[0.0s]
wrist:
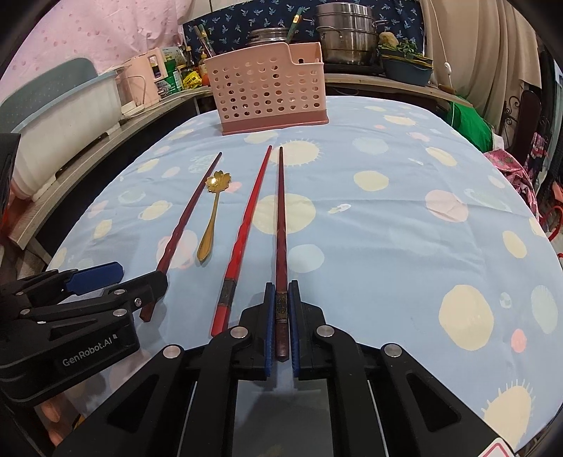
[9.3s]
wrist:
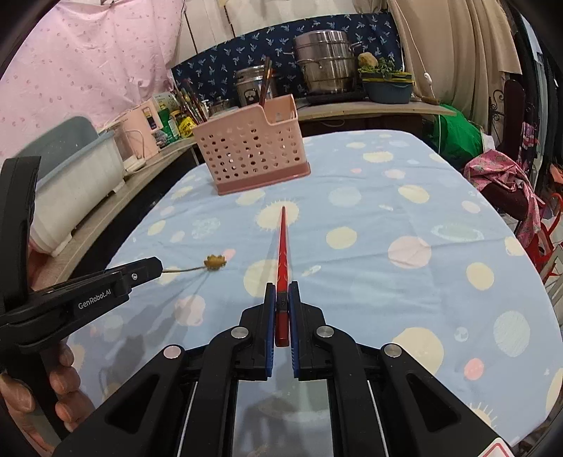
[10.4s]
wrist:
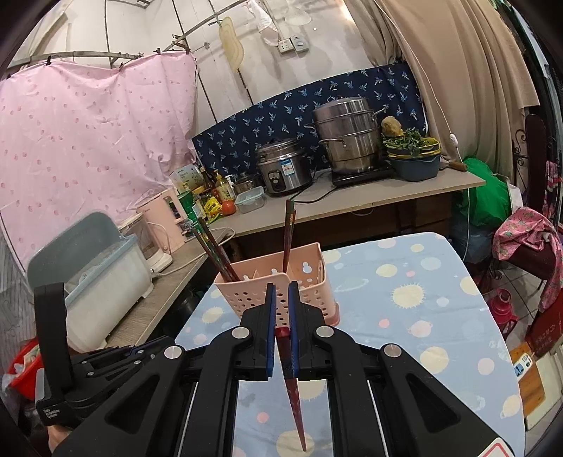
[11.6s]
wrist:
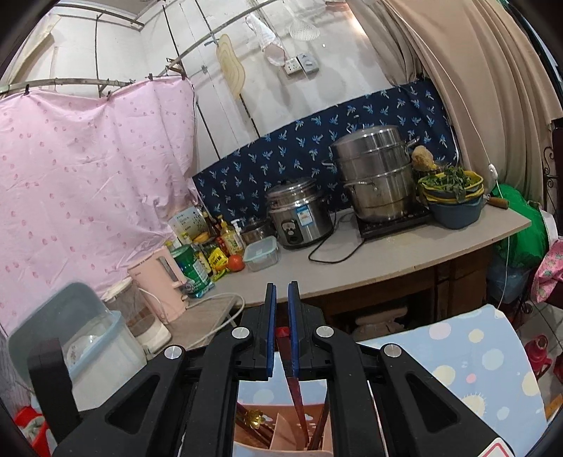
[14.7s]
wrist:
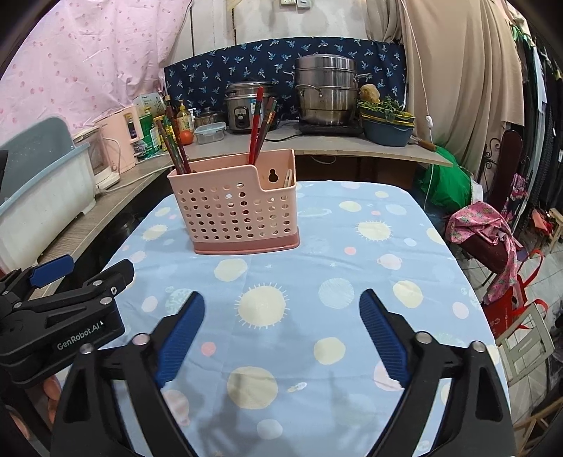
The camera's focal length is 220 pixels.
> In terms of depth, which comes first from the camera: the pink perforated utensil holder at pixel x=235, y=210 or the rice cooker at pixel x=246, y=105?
Going with the pink perforated utensil holder.
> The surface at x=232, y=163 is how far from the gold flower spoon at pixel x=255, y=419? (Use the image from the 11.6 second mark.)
114.8 centimetres
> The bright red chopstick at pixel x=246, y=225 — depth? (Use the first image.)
Roughly 17.2 centimetres.
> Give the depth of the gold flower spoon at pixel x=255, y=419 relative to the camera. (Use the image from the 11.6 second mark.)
21.6 centimetres from the camera.
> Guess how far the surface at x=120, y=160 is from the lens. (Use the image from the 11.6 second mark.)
The depth is 76.1 centimetres.
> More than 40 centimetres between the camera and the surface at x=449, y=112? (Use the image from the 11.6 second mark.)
Yes
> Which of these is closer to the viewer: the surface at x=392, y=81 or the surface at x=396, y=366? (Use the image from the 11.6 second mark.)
The surface at x=396, y=366.
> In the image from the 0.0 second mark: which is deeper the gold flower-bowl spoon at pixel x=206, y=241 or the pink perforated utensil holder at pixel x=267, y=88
The pink perforated utensil holder is further.
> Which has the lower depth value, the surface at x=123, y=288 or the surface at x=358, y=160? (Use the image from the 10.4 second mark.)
The surface at x=123, y=288, it seems.
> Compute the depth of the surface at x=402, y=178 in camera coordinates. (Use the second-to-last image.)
Somewhere near 64.4 centimetres.
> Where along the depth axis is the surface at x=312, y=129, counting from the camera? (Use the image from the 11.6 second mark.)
Approximately 96.4 centimetres.
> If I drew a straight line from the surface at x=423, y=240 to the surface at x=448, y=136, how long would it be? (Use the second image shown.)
90.3 centimetres
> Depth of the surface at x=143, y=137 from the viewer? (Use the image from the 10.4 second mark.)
Depth: 92.8 centimetres.
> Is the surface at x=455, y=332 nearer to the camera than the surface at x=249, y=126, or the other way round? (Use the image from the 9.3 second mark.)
It looks like the surface at x=455, y=332 is nearer.
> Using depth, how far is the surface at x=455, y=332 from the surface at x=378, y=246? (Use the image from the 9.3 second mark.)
Best guess: 12.2 centimetres.
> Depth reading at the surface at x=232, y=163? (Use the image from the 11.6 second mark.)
I'd estimate 113.1 centimetres.
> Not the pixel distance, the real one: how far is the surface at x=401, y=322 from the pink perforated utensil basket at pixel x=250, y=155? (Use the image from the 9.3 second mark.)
~33.9 centimetres
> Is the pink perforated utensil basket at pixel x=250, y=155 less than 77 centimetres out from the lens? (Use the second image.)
Yes
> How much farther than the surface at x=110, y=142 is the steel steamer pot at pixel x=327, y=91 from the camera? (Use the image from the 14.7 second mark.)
About 17.6 centimetres.
